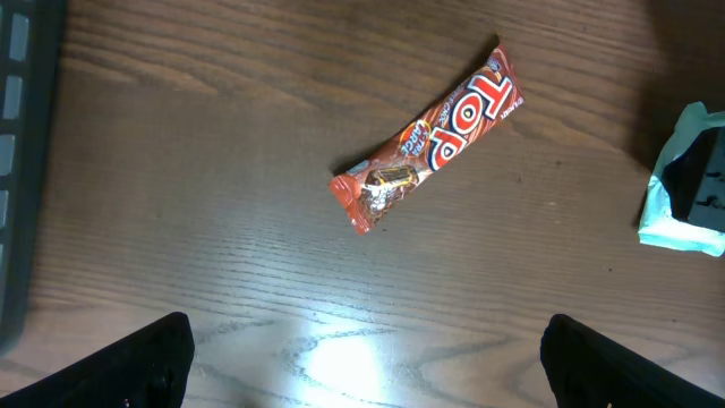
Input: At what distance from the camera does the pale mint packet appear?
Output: Approximately 32.6 cm
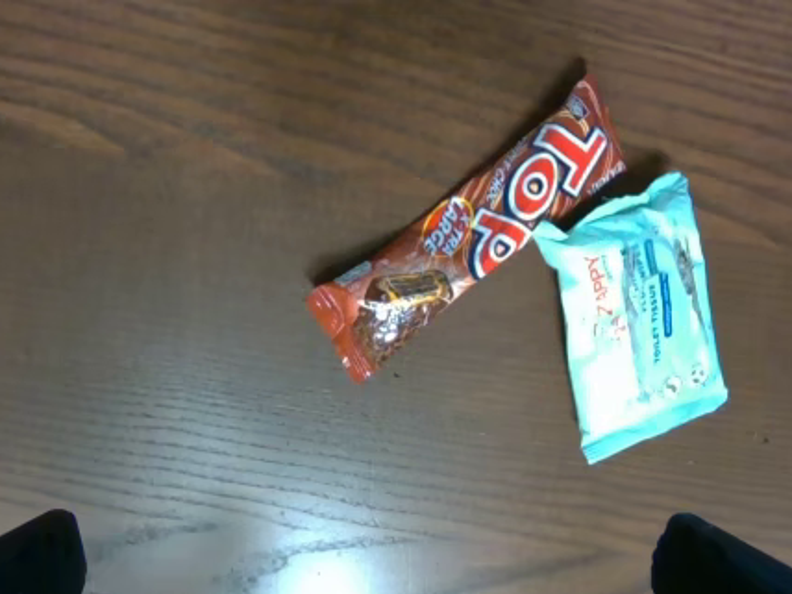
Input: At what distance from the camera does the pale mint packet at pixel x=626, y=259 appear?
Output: Approximately 27.9 cm
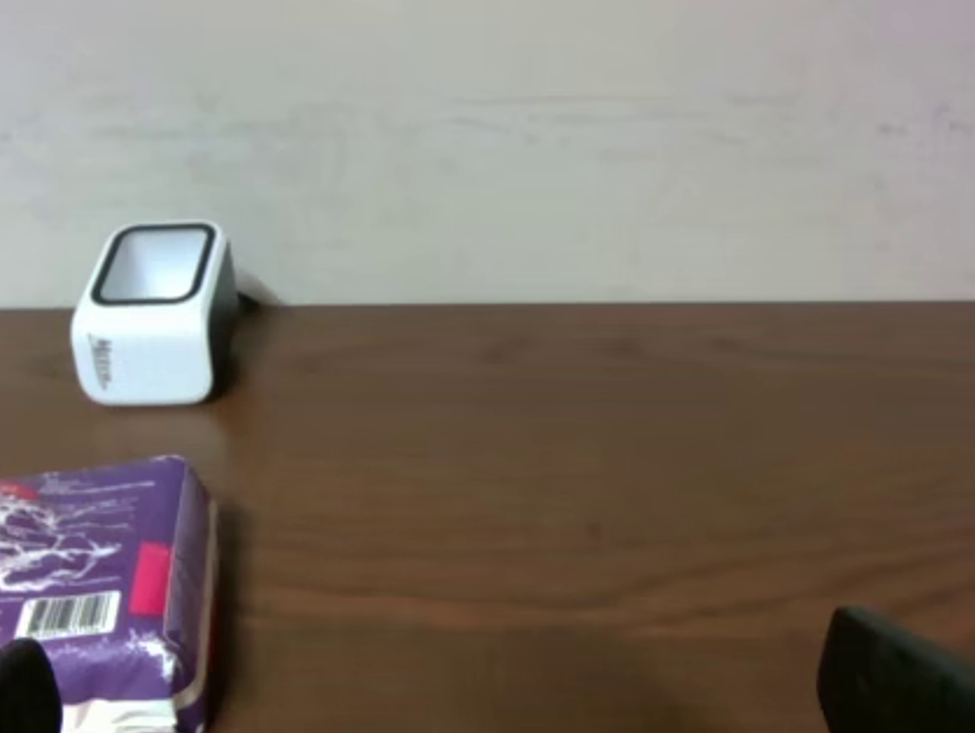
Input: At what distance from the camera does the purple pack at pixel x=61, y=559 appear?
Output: Approximately 28.0 cm
